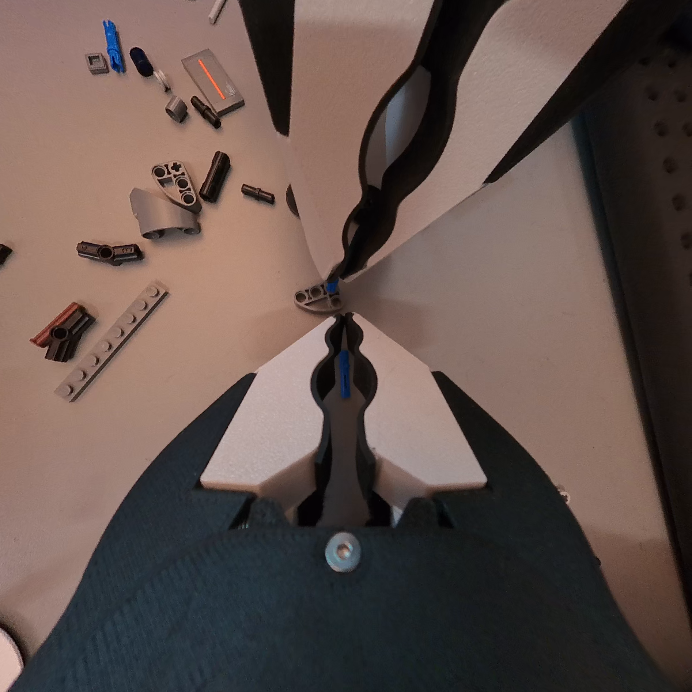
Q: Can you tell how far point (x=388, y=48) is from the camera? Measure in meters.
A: 0.059m
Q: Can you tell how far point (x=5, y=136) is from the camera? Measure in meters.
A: 0.139m
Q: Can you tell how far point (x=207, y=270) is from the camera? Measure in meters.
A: 0.148m
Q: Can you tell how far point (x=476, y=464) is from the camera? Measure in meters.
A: 0.067m
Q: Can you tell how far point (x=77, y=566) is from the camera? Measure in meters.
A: 0.128m
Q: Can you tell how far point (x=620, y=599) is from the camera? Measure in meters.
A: 0.164m
